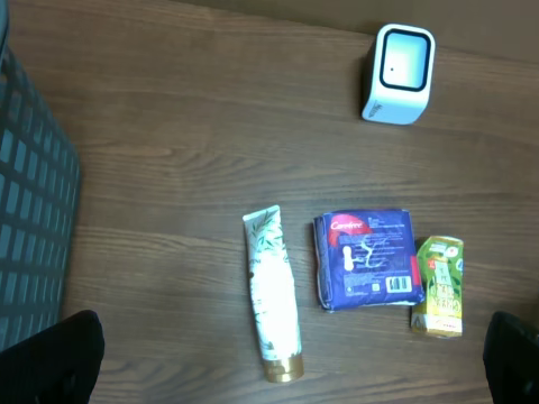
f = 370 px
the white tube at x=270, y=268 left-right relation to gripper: left
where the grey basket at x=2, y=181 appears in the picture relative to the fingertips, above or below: above
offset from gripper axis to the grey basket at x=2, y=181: 0.22 m to the left / 0.03 m down
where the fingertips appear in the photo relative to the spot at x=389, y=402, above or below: above
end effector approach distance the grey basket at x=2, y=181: 0.18 m
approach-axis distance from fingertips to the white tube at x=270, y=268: 0.30 m
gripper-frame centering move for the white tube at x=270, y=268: 0.02 m to the left / 0.20 m down
